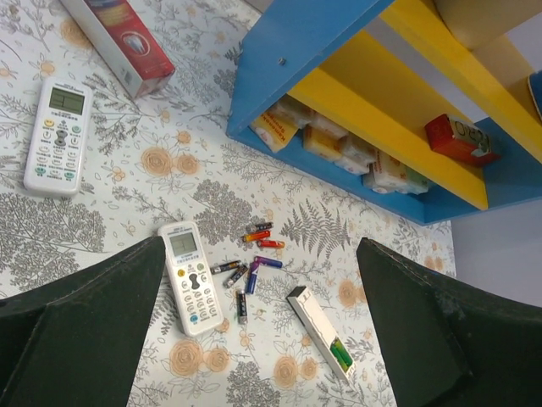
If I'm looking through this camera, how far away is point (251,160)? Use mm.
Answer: Looks like 508 mm.
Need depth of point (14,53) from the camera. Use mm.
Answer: Point (14,53) sits about 358 mm away.
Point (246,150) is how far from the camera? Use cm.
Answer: I'd estimate 50.9 cm.
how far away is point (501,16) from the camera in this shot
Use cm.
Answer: 34.3 cm, roughly.
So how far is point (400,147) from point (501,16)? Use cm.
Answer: roughly 19.2 cm
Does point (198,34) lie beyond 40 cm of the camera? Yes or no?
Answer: Yes.
